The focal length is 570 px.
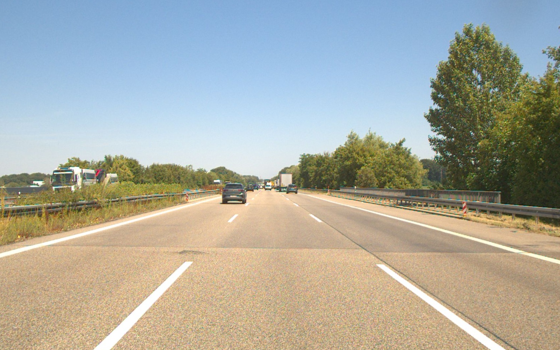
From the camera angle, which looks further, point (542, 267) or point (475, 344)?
point (542, 267)

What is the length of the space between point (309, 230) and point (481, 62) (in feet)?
69.8

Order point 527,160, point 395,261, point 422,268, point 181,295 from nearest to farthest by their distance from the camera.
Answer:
point 181,295
point 422,268
point 395,261
point 527,160

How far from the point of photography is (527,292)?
8356 mm

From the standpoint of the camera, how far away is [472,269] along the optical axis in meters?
10.5

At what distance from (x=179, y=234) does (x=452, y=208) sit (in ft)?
59.0

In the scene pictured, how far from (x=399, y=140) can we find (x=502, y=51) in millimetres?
43103

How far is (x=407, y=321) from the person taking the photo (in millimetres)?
6538

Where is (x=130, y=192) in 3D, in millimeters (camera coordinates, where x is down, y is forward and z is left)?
(986, 34261, 8990)

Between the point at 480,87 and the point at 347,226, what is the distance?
913 inches

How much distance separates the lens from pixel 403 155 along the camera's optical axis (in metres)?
79.3

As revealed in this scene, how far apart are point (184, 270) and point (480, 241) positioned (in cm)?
917

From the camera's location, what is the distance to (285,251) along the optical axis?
1323 cm

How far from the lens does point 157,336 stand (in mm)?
5750

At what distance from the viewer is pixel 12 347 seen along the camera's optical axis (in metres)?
5.36

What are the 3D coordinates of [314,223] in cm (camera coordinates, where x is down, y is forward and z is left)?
(184, 2273, -137)

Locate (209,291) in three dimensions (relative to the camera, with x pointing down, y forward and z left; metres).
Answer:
(1.61, 8.21, 1.01)

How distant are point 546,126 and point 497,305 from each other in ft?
67.0

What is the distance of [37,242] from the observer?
14.8 meters

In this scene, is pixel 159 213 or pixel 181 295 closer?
pixel 181 295

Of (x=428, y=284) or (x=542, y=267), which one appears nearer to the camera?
(x=428, y=284)

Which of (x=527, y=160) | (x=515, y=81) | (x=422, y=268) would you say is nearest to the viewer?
(x=422, y=268)

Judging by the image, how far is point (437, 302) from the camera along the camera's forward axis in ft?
24.8
